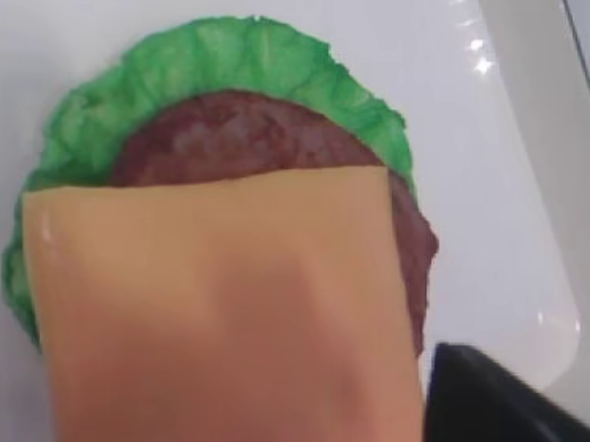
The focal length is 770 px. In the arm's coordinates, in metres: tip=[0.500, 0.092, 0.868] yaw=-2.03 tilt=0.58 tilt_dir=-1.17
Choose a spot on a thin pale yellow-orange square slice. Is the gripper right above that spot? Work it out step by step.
Thin pale yellow-orange square slice: at (227, 373)
Going straight down, the gripper lands at: (161, 355)
Error right in the image ≈ 0.013 m
Error up in the image ≈ -0.004 m
Image right, in the arm's axes = (cos(yaw), sin(yaw)) = (cos(-2.03), sin(-2.03)) = (-0.443, -0.896)
Image up, in the arm's axes = (-sin(yaw), cos(yaw)) = (0.896, -0.443)
Move = error right · image right + error up · image up = 0.013 · (-0.443, -0.896) + (-0.004) · (0.896, -0.443) = (-0.009, -0.010) m
New position = tip + move = (0.500, 0.092) + (-0.009, -0.010) = (0.491, 0.082) m
Length of the move = √((-0.009)² + (-0.010)²) = 0.013 m
Lined up (within 0.02 m)? 0.013 < 0.02, so yes
